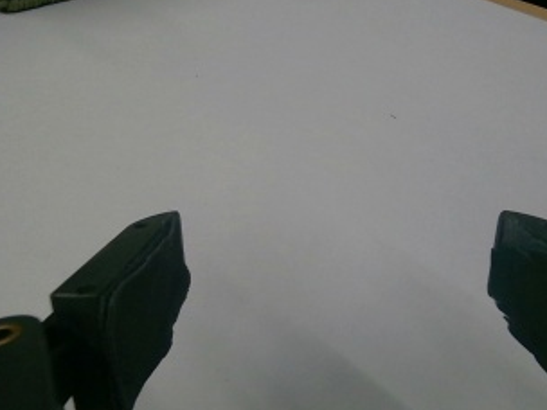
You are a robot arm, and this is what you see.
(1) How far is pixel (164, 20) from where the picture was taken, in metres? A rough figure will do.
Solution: Pixel (164, 20) sits about 0.29 m away.
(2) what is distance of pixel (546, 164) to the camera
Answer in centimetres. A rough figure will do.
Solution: Maybe 19 cm.
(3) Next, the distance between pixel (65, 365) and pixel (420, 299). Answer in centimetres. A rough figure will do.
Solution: The distance is about 12 cm.
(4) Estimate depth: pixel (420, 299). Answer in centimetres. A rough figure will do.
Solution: I'd say 14 cm.
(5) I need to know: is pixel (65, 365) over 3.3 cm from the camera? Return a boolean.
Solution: True
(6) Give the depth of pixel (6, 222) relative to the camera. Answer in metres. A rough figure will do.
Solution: About 0.16 m from the camera.
